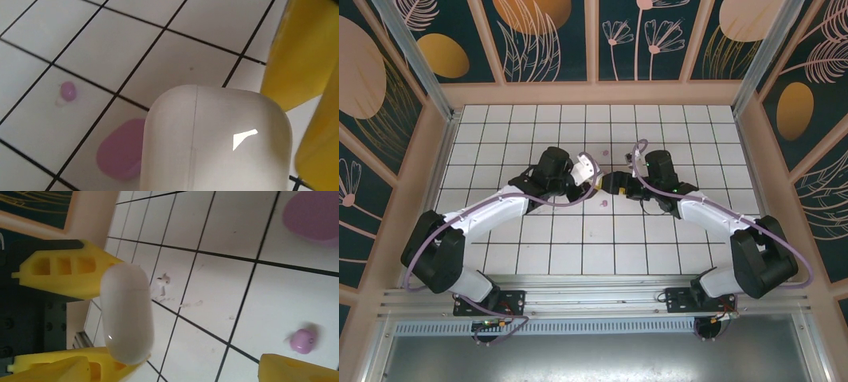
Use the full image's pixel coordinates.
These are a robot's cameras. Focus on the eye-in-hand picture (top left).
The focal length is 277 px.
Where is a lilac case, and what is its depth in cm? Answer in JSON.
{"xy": [122, 150], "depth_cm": 24.1}
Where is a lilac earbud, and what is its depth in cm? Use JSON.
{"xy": [68, 90], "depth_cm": 29.8}
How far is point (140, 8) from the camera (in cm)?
35.0
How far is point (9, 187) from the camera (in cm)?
26.4
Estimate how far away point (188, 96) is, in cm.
7.9
